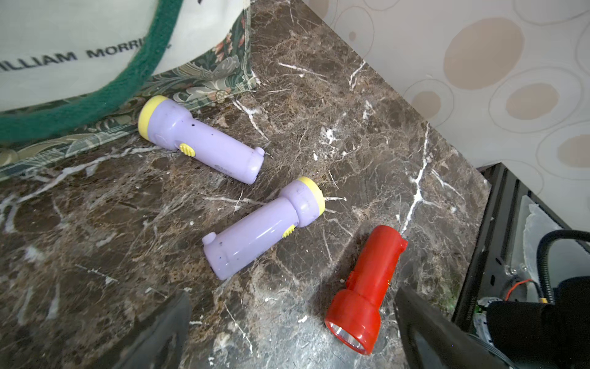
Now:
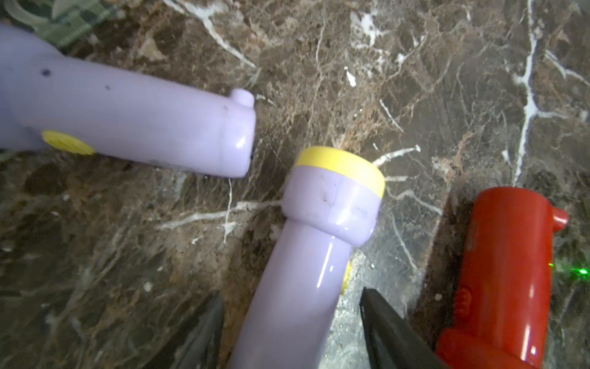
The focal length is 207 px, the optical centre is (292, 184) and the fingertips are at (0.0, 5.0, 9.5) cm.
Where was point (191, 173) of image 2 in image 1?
[226, 178]
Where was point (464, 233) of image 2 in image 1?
[363, 249]
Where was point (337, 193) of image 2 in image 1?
[303, 191]
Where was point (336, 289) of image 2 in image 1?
[282, 232]
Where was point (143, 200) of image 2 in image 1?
[200, 184]
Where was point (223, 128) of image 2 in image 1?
[249, 160]
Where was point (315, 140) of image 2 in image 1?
[290, 180]
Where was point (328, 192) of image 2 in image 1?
[299, 189]
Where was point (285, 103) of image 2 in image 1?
[279, 159]
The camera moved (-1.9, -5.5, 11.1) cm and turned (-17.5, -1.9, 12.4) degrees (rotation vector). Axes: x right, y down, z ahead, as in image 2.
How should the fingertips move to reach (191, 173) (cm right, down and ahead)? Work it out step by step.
Same point in image 1: (226, 178)
Lens distortion: small
Without the rotation = (226, 178) rotated by (17.5, 1.9, -12.4) degrees = (224, 128)
Parallax in y = 128 - 173 = -45 px
Pixels from centre = 128 - 184 = -56 px
Depth = (focal length * move down - pixels from centre * move ahead) / parallax = (207 * (-5.5) - (-56) * 11.1) / (-45) = (-1138.5 - (-621.6)) / (-45) = -516.9 / (-45) = 11.5 cm
Right of the camera = (x - centre x) * depth / focal length = (191 - 292) * 11.5 / 207 = -5.6 cm
Down from the camera = (y - centre y) * depth / focal length = (173 - 184) * 11.5 / 207 = -0.6 cm
Offset = (right, down, depth) - fingertips = (-5.6, -0.6, 11.5) - (0.0, 5.0, 9.5) = (-5.6, -5.6, 2.0) cm
Would closing now pinch that exact spot? no
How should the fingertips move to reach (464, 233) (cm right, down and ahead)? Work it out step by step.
Same point in image 1: (363, 249)
Lens distortion: small
Without the rotation = (363, 249) rotated by (17.5, 1.9, -12.4) degrees = (373, 168)
Parallax in x = 373 - 464 = -91 px
Pixels from centre = 373 - 292 = 81 px
Depth = (focal length * move right - pixels from centre * move ahead) / parallax = (207 * (-1.9) - 81 * 11.1) / (-91) = (-393.3 - 899.1) / (-91) = -1292.4 / (-91) = 14.2 cm
Right of the camera: about 11.9 cm
Down from the camera: about 3.2 cm
Offset = (right, down, depth) - fingertips = (11.9, 3.2, 14.2) - (0.0, 5.0, 9.5) = (11.9, -1.8, 4.7) cm
Would closing now pinch that exact spot? no
